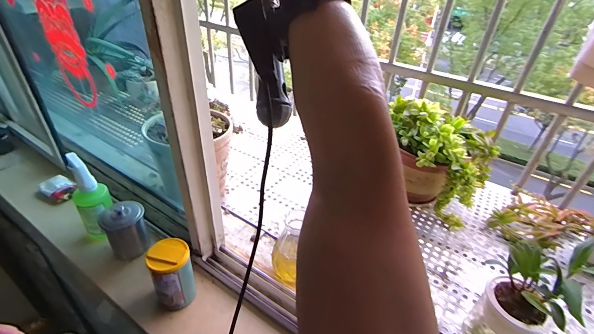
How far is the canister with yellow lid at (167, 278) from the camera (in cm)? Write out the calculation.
Edge pixels: (163, 238), (178, 310)
Physical size ≈ 12.6 cm
Size in the image = √((178 − 163)² + (310 − 238)²) = 74 px
Focal length ≈ 310 px
Depth = focal length × physical size ÷ size in the image = 310 × 12.6 ÷ 74 = 52.8 cm
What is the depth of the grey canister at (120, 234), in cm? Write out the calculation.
Edge pixels: (114, 203), (140, 255)
Physical size ≈ 11.7 cm
Size in the image = √((140 − 114)² + (255 − 203)²) = 58 px
Depth = focal length × physical size ÷ size in the image = 310 × 11.7 ÷ 58 = 62.5 cm
